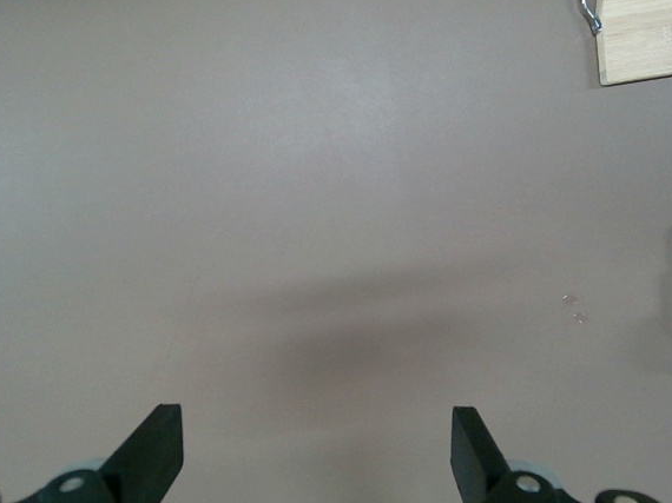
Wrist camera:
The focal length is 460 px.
Give the depth of the point at (160, 156) relative to the camera.
Answer: approximately 57.8 cm
From the camera, how far is the point at (386, 434)?
Answer: approximately 62.1 cm
What's the distance from my viewpoint to the point at (341, 15)?
Answer: approximately 54.0 cm
